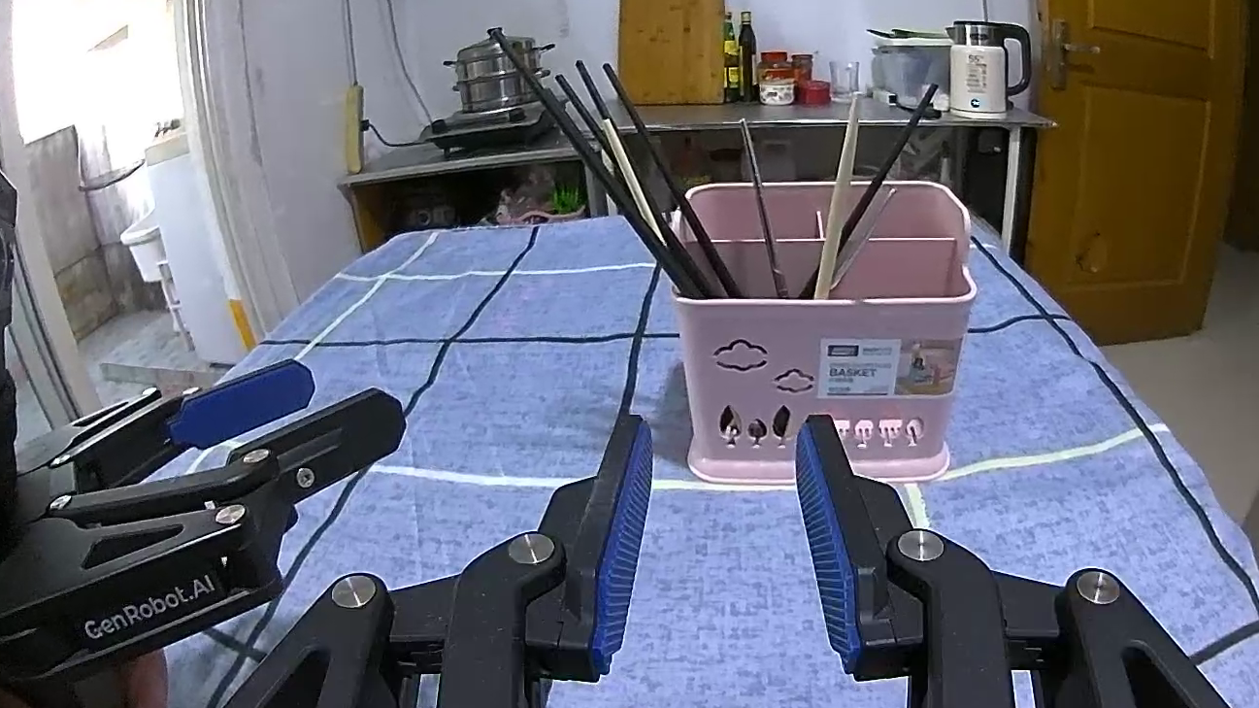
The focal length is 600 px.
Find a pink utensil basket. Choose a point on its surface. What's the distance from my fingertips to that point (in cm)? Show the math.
Where the fingertips would meet: pixel (724, 452), depth ~ 12.9 cm
Pink utensil basket: pixel (871, 354), depth ~ 27.7 cm
Forward = object depth - fingertip depth = 27.7 - 12.9 = 14.8 cm
Right of the fingertips ~ 7.1 cm
Down from the fingertips ~ -0.5 cm
Distance = sqrt(forward**2 + right**2 + down**2) = sqrt(14.8**2 + 7.1**2 + (-0.5)**2) = 16.4 cm
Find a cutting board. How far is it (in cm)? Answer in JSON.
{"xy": [672, 3], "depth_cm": 158.7}
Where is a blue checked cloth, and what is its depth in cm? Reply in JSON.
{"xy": [510, 340], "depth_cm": 46.3}
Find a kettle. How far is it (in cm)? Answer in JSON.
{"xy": [978, 60], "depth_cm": 123.8}
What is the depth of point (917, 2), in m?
1.59
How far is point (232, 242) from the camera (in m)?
1.08
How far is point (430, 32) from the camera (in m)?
1.65
